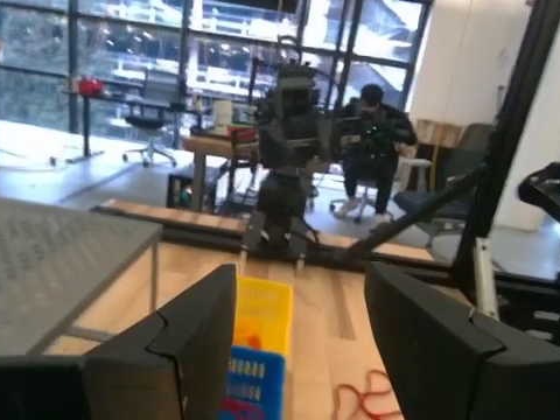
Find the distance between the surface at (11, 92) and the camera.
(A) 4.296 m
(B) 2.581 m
A
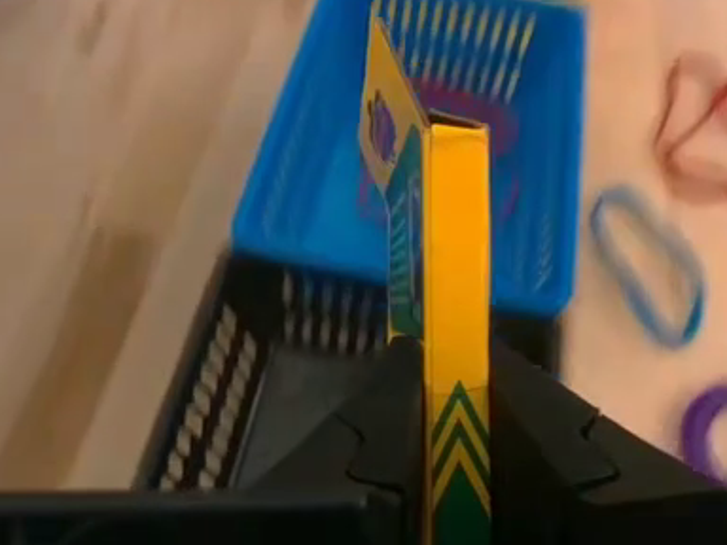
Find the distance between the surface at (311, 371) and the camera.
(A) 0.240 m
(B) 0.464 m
A
